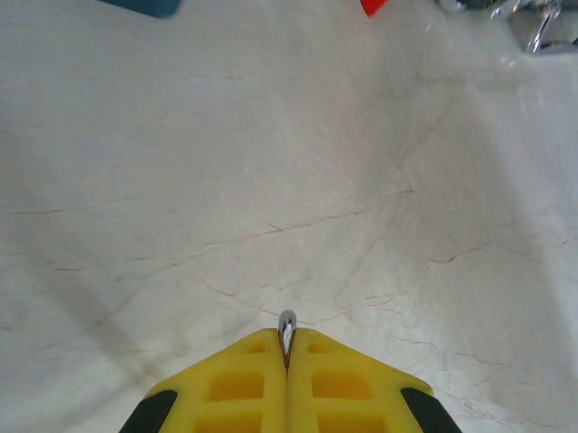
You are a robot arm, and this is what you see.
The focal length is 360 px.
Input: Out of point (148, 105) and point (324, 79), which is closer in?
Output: Point (148, 105)
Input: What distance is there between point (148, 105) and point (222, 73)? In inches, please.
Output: 1.6 inches
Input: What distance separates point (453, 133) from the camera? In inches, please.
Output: 9.9 inches
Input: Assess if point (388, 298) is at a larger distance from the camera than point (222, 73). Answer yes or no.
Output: Yes
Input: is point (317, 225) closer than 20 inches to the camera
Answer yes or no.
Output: Yes
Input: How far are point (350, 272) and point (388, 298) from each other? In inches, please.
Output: 1.2 inches
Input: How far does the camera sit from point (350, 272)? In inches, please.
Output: 7.7 inches
